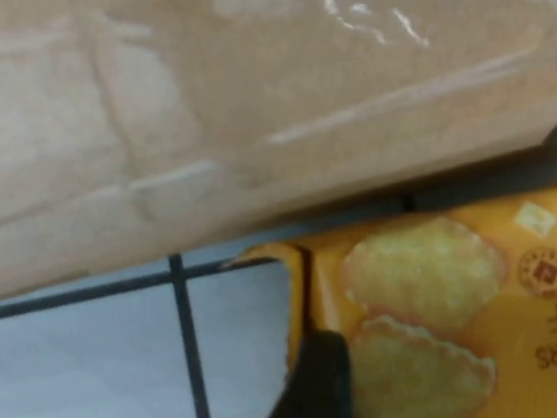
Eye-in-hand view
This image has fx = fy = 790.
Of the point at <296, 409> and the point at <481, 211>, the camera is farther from the point at <481, 211>.
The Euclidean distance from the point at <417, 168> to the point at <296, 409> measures 2.0 in.
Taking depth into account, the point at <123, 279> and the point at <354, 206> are 1.9 in apart.
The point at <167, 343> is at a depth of 6.2 in.
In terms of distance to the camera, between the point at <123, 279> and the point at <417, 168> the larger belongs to the point at <123, 279>.
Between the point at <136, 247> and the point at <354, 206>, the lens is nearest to the point at <136, 247>.
